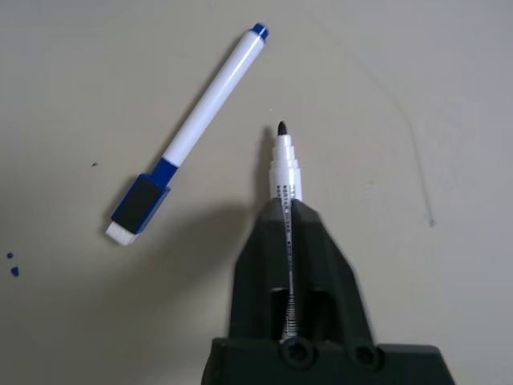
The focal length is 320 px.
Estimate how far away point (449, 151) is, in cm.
14.5
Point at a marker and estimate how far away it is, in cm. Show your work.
Position in the image: (148, 190)
Opposite edges: (115, 240), (259, 24)
Size in pixels = sqrt((259 - 115)^2 + (240 - 24)^2) = 260 px
Actual size ≈ 11.5 cm
Depth = focal length * actual size / size in pixels = 320 * 11.5 / 260 = 14.2 cm
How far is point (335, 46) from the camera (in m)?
0.14
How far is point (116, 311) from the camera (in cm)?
14.8
